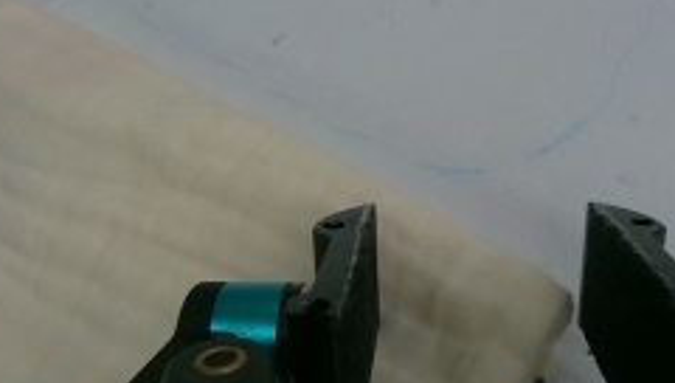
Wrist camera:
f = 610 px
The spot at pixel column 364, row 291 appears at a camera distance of 8.2 centimeters.
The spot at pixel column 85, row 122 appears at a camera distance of 13.7 centimeters.
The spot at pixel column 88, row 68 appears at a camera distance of 14.5 centimeters.
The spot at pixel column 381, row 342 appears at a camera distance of 9.1 centimeters.
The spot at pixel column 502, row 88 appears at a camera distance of 13.9 centimeters.
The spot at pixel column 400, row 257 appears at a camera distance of 9.4 centimeters.
